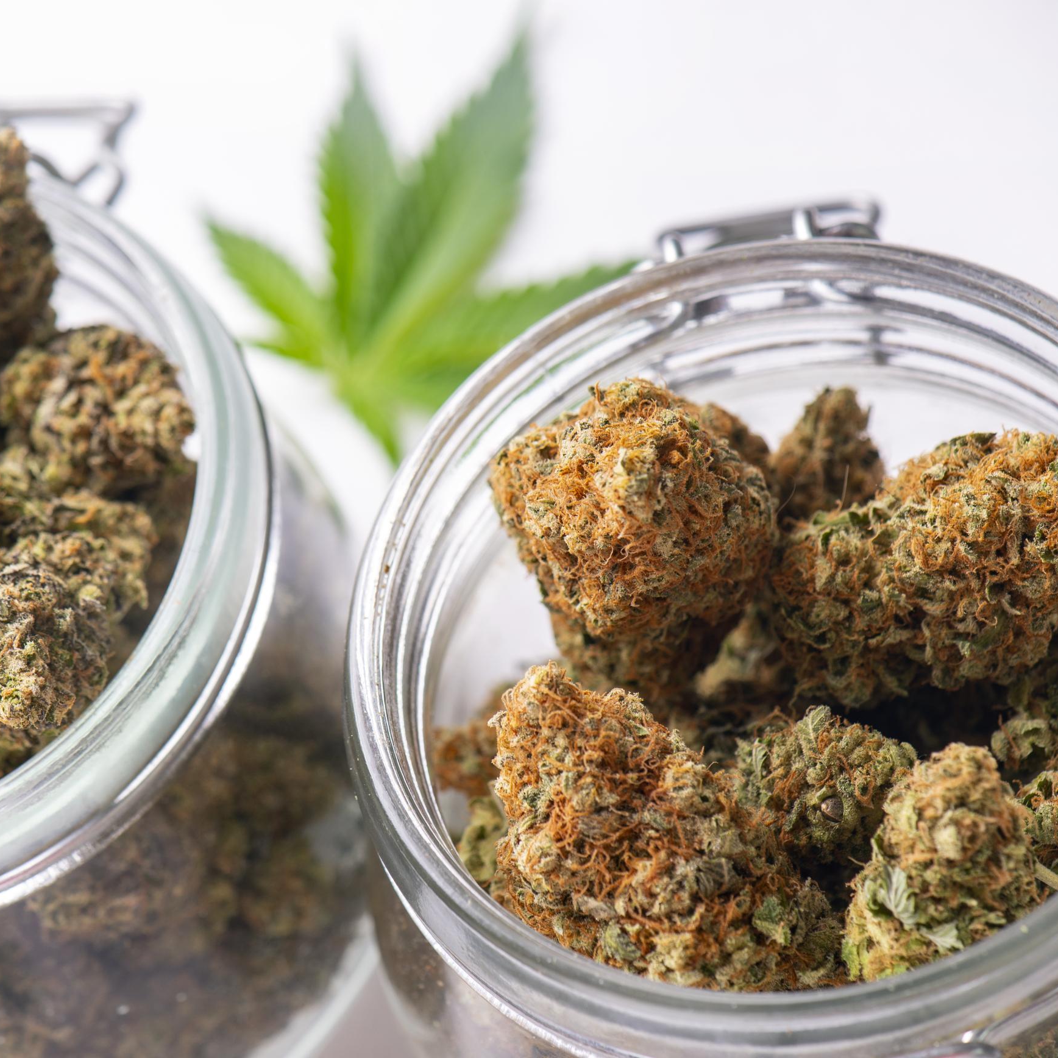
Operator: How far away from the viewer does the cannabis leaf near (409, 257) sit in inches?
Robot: 12.2 inches
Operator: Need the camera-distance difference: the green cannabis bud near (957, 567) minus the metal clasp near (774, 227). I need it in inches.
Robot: -2.1 inches
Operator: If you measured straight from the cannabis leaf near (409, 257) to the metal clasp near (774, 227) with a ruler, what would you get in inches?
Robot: 3.3 inches
